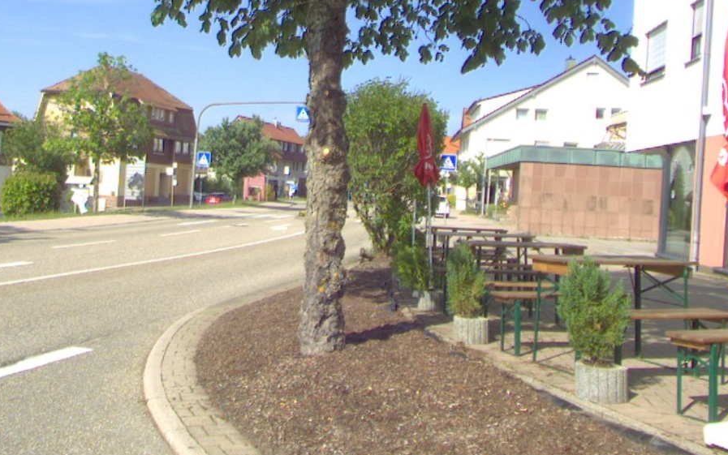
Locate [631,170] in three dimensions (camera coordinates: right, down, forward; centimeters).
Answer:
(1017, -220, 3385)

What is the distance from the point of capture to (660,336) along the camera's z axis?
26.8ft

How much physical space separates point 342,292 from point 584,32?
397 cm

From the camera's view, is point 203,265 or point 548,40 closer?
point 548,40

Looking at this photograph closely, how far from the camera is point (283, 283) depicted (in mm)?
13008

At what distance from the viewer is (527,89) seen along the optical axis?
69838 mm

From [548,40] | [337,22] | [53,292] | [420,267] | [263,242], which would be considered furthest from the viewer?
[263,242]

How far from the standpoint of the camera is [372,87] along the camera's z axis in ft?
54.1

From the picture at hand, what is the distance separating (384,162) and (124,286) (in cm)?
695

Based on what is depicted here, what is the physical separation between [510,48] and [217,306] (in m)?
4.71

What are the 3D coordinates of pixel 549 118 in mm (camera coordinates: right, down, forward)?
(14688, -8553, 68560)

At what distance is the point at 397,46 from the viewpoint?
8.16m

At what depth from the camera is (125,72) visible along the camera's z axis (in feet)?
107

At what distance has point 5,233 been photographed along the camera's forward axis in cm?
2100

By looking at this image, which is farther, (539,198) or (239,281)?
(539,198)

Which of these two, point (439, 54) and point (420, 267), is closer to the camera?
point (420, 267)

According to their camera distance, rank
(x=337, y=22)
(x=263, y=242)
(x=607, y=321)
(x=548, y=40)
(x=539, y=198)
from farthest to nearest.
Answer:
(x=539, y=198), (x=263, y=242), (x=548, y=40), (x=337, y=22), (x=607, y=321)

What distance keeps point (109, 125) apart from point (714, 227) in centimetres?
2410

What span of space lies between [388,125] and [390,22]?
8154 mm

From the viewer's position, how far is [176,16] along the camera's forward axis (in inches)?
315

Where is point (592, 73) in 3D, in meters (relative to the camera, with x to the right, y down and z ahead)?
(17.84, -12.04, 68.32)

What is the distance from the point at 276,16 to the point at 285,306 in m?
3.30

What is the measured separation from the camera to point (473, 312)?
7.23m
